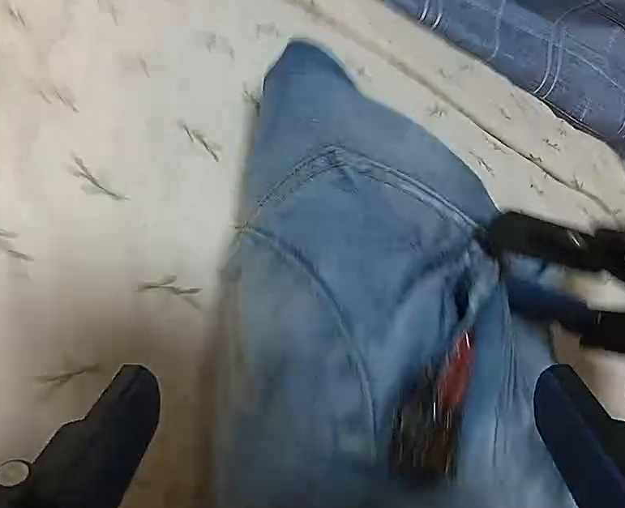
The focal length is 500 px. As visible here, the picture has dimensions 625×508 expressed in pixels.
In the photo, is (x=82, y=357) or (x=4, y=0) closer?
(x=82, y=357)

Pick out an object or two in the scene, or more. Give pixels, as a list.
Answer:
- folded blue jeans (362, 324)

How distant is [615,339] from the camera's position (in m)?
0.240

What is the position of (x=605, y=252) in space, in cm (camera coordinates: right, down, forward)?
(11.6, 0.0, 17.2)

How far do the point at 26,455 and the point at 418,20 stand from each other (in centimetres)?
42.4

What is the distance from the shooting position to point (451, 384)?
0.168 metres

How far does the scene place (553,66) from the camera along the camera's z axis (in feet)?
1.486

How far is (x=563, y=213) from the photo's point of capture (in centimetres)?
38.1

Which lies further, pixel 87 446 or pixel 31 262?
pixel 31 262

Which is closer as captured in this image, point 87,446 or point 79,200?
point 87,446

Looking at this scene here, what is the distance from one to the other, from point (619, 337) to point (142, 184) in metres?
0.256

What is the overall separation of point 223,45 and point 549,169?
0.304 metres

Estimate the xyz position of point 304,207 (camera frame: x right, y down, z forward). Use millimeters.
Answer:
(-3, -16, 173)

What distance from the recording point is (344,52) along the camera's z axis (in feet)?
1.062

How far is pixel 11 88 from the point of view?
0.175 metres

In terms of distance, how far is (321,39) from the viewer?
1.038 ft

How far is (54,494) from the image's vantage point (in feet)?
0.222

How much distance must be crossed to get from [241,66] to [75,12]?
0.098 meters
